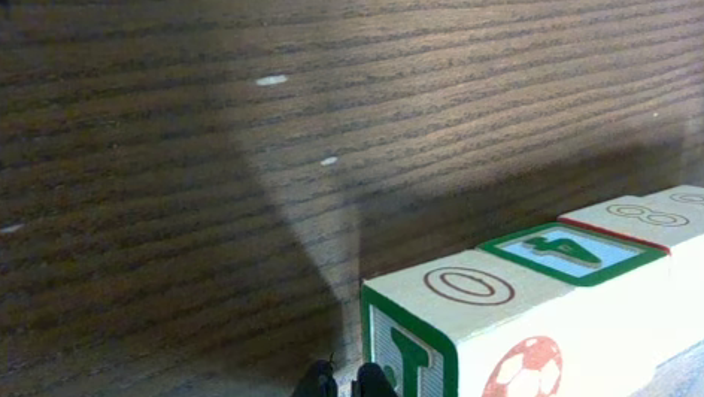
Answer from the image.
| end block position in the image | x=463, y=297 |
